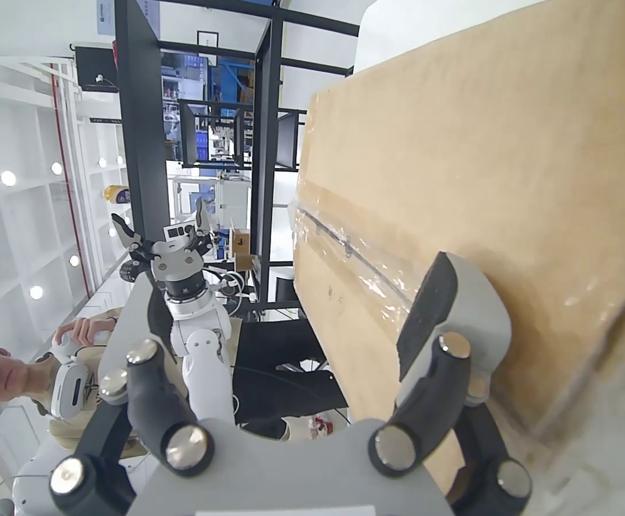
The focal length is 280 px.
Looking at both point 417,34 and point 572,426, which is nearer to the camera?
point 572,426

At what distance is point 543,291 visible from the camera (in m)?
0.083

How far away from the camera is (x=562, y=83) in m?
0.071

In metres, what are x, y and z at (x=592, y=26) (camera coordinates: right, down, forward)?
(0.073, -0.059, 0.061)

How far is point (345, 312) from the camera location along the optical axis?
0.727 ft

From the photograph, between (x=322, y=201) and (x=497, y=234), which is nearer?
(x=497, y=234)

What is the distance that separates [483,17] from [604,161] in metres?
0.311

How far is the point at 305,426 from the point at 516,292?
1243 mm

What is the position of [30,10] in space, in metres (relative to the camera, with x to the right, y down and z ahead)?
(-2.871, -2.487, 2.303)

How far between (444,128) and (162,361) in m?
0.128

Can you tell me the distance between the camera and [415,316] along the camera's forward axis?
0.094 meters

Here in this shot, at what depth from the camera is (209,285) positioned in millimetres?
471

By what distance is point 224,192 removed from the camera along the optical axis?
304.2cm

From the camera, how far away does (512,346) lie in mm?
92

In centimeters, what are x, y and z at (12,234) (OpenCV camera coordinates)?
(-423.9, -30.8, 365.2)

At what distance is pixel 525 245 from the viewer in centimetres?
8.7

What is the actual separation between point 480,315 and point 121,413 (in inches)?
3.95

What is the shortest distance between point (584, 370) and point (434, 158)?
3.42 inches

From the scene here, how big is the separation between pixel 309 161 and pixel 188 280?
0.889 ft

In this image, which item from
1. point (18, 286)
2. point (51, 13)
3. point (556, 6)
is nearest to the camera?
point (556, 6)

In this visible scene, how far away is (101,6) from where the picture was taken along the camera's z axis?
246.3 cm

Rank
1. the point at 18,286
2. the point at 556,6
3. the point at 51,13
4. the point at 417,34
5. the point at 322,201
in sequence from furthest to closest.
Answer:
the point at 18,286 > the point at 51,13 > the point at 417,34 > the point at 322,201 > the point at 556,6

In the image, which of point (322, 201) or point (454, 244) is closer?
point (454, 244)
